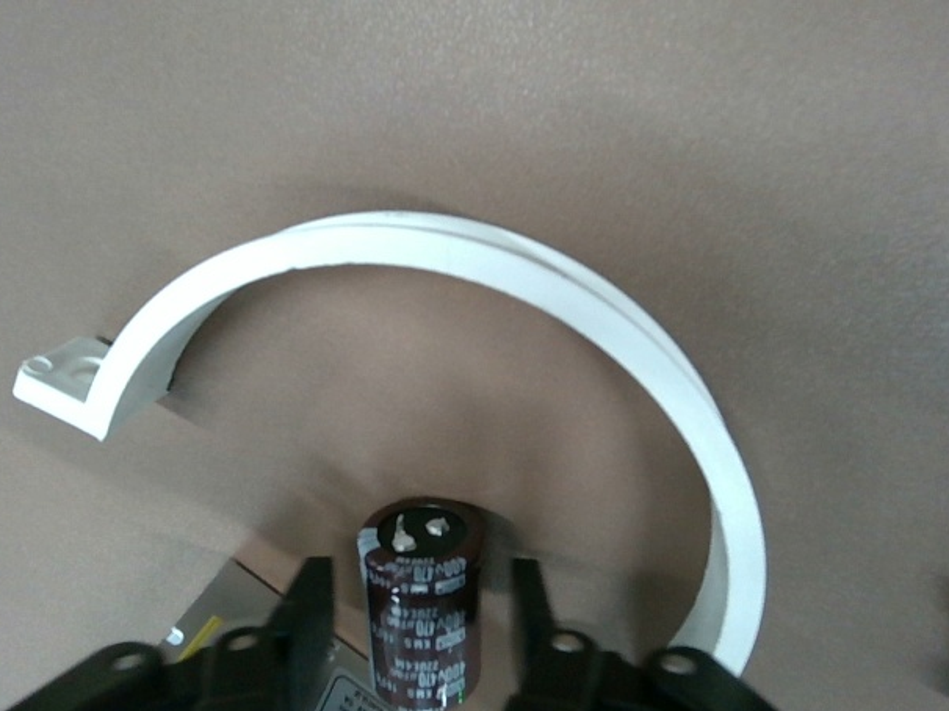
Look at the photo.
Query: Would a person facing the camera see the white curved clamp to the left of the capacitor?
Options: no | yes
Result: no
Query: Cutting the photo along a vertical line between the white curved clamp and the capacitor, which half, left or right, would the white curved clamp end up in?
Options: left | right
Result: left
Query: If pixels are streamed from the bottom row upward, does the capacitor arrive after the white curved clamp?
Options: yes | no
Result: no
